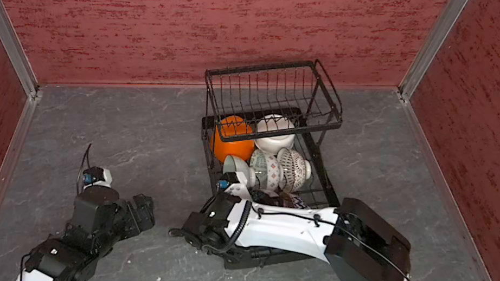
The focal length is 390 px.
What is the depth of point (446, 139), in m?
1.095
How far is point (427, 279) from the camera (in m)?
0.870
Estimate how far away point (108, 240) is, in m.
0.665
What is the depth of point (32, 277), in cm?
53.9
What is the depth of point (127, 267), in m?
0.877
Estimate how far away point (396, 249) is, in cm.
51.9
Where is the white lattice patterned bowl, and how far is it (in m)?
(294, 170), 0.920 m
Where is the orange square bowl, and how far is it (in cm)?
(244, 150), 100.6 cm
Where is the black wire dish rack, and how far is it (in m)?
(244, 105), 0.929 m
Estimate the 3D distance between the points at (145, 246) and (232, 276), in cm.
20.9
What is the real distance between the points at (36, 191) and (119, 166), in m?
0.216
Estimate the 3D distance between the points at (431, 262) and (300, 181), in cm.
34.3
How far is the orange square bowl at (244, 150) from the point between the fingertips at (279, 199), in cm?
18.8
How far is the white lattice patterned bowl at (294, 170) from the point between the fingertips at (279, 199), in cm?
9.7
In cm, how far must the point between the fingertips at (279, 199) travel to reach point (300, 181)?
9.9
